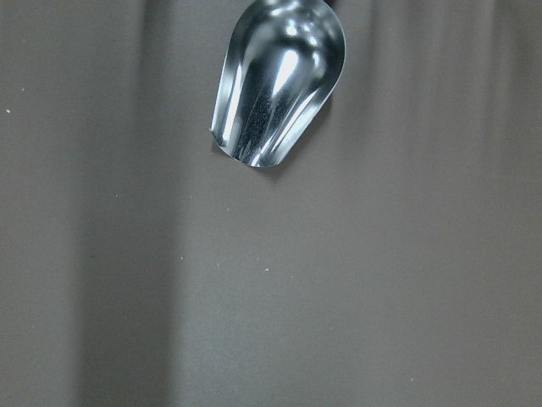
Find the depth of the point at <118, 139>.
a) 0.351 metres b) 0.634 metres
a
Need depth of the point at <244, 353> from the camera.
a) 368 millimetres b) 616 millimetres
a
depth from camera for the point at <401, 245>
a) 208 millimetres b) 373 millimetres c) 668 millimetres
b
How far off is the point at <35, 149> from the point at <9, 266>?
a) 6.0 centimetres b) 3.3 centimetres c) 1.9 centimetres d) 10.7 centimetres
d
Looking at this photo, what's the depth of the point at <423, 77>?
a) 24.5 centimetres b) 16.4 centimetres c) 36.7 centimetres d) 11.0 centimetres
c
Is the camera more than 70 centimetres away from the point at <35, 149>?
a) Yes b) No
b
